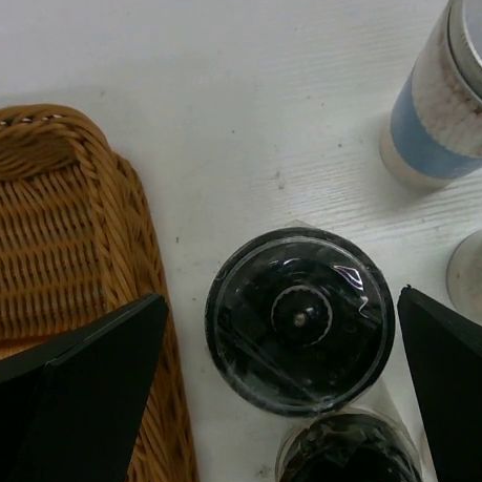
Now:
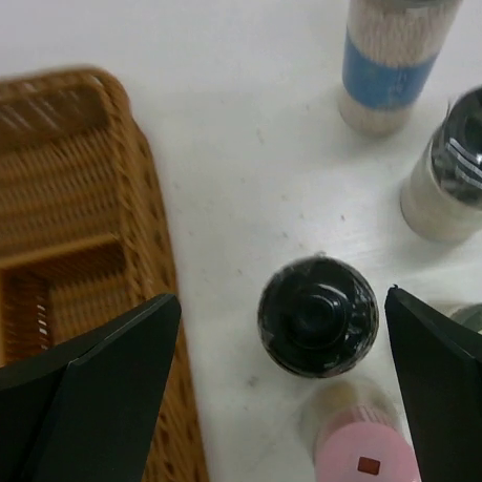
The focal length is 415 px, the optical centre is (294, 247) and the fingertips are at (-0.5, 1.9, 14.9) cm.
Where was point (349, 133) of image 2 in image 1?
[389, 181]
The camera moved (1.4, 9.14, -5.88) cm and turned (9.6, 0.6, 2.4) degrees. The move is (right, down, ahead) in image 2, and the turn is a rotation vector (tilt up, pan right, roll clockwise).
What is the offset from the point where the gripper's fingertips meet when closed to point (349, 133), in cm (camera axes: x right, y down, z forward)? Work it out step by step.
In image 1: (389, 181)
Lens distortion: small
Corrected for the turn = (389, 181) rotated by (-9.6, -0.6, -2.4) degrees = (382, 247)
Parallax in y = 247 − 133 = 114 px
Pixels from centre = 247 − 247 = 0 px
Depth = (focal length × move down − pixels from centre × move ahead) / parallax = (415 × 9.14 − 0 × (-5.88)) / 114 = (3793.1 − 0) / 114 = 3793.1 / 114 = 33.3 cm
Right of the camera = (x − centre x) × depth / focal length = (349 − 294) × 33.3 / 415 = 4.4 cm
Down from the camera = (y − centre y) × depth / focal length = (133 − 247) × 33.3 / 415 = -9.1 cm
Offset = (right, down, depth) − fingertips = (4.4, -9.1, 33.3) − (-0.5, 1.9, 14.9) = (4.9, -11.0, 18.4) cm
Would closing now pinch that exact spot? no
